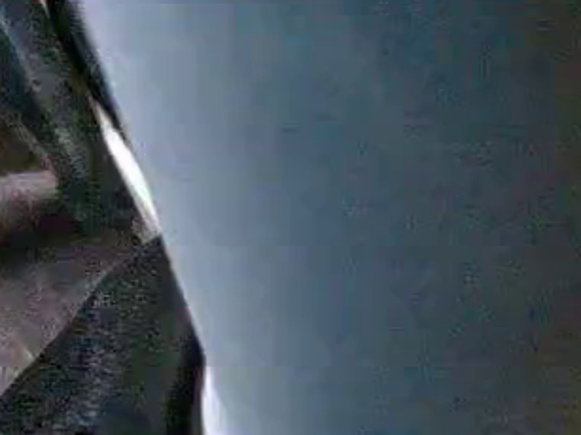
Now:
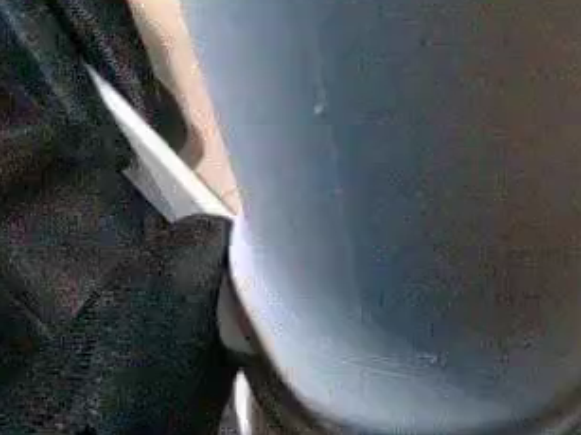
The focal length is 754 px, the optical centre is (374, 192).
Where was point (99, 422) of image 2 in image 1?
on the gripper
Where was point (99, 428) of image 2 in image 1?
on the gripper
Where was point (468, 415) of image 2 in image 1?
out of view
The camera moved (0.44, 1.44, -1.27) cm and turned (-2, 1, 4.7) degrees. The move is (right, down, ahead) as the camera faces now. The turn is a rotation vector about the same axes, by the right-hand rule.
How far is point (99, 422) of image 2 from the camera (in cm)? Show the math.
In image 1: it moves with the camera, so can't triangulate
Depth ≈ 6.2 cm
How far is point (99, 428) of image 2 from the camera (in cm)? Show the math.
In image 1: it moves with the camera, so can't triangulate
Depth ≈ 6.1 cm
